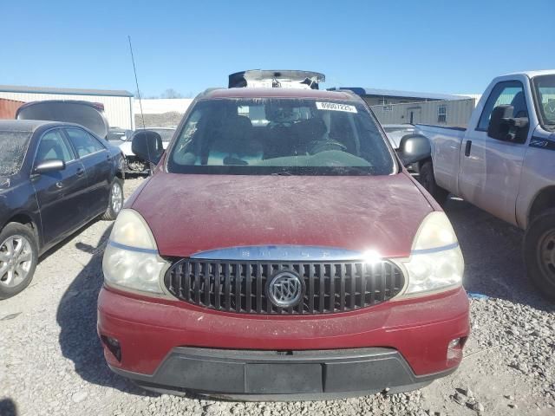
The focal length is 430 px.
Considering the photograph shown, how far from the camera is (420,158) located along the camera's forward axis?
11.7ft

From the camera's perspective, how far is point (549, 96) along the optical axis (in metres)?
4.28

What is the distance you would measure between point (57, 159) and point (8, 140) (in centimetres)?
55

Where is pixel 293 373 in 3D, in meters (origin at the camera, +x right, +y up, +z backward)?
(0.07, -0.73, -1.90)

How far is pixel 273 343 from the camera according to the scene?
6.22 feet

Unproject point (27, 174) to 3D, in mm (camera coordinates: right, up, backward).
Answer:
(-2440, 326, -4180)

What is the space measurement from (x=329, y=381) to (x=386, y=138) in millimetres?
1942

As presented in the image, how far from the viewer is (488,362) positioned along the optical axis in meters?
2.79

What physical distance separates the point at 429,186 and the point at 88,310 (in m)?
5.26

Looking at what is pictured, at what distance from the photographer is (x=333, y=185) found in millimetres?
2586

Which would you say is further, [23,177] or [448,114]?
[448,114]

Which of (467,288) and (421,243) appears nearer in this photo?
(421,243)

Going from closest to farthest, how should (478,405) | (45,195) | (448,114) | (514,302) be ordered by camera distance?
(478,405), (514,302), (45,195), (448,114)

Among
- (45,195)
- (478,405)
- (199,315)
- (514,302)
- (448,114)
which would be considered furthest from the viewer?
(448,114)

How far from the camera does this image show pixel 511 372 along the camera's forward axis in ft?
8.82

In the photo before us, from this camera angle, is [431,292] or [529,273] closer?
[431,292]

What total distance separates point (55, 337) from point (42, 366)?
0.37 meters

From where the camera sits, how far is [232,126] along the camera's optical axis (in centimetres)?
326

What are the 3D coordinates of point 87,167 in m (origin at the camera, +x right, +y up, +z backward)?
(-2.43, 0.51, -5.47)

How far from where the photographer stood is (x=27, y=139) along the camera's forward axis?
4.50 meters

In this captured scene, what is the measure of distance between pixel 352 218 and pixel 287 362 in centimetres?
76

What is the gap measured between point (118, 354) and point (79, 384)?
713 millimetres

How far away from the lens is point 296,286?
193 centimetres
